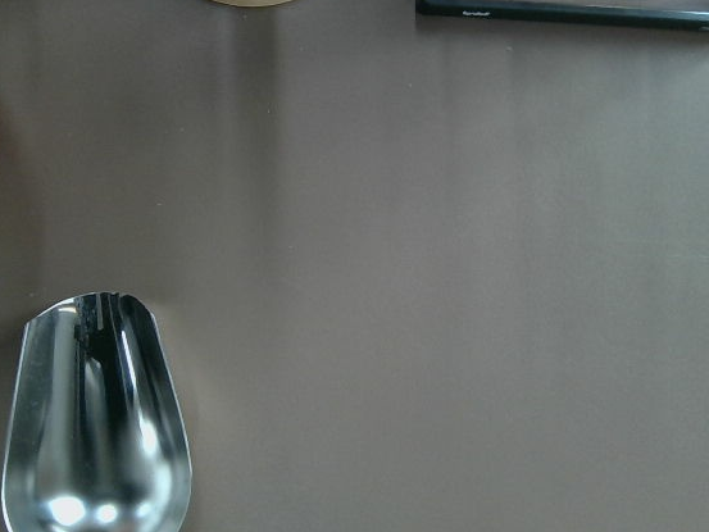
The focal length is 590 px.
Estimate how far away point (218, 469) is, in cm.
34.1
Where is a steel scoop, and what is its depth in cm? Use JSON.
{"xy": [98, 458], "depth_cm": 31.1}
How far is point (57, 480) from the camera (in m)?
0.306
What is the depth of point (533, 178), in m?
0.348
